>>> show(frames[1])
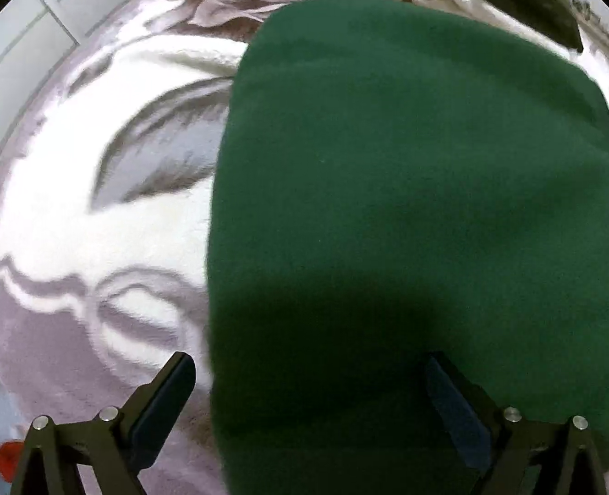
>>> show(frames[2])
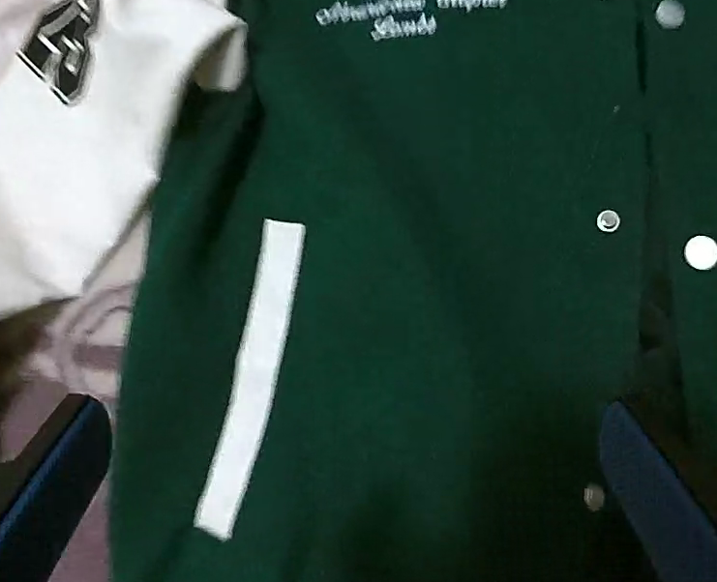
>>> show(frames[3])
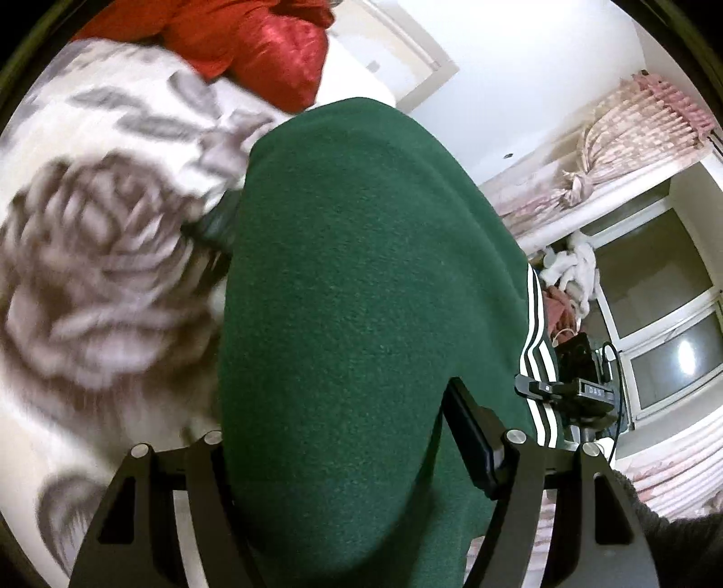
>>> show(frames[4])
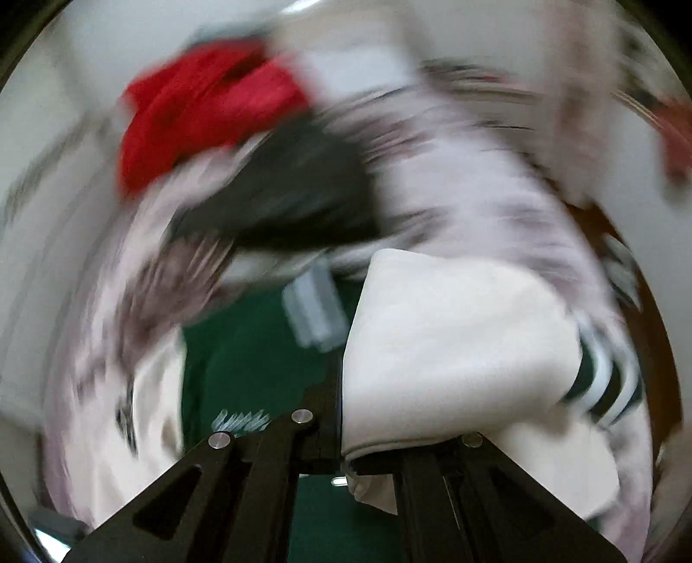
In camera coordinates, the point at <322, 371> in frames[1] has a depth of 10.6 centimetres.
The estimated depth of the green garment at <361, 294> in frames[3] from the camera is 8.7 centimetres.
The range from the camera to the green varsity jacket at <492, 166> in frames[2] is 24.8 centimetres.
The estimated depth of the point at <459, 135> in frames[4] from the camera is 48.7 centimetres.
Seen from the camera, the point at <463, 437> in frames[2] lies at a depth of 22.9 centimetres.
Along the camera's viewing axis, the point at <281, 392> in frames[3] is 7.1 centimetres out.
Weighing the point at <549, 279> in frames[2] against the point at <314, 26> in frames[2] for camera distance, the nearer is the point at <549, 279> in frames[2].
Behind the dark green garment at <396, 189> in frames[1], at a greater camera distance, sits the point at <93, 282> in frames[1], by 5.5 centimetres.
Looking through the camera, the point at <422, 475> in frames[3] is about 8.1 centimetres away.
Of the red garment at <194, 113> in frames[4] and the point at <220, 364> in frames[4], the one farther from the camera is the red garment at <194, 113> in frames[4].
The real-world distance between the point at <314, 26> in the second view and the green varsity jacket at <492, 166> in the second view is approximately 12.0 centimetres.
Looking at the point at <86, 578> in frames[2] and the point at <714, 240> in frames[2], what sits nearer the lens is the point at <714, 240> in frames[2].
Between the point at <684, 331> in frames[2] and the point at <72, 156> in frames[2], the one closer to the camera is the point at <684, 331> in frames[2].
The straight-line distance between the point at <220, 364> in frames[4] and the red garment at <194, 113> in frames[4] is 85.3 centimetres.
